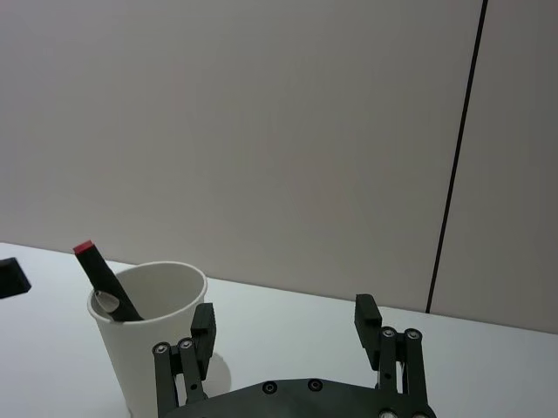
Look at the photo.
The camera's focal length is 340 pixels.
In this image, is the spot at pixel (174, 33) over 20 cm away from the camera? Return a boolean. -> True
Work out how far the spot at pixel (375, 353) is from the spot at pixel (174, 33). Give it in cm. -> About 40.1 cm
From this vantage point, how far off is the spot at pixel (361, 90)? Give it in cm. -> About 36.4 cm
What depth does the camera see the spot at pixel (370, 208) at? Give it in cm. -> About 40.5 cm
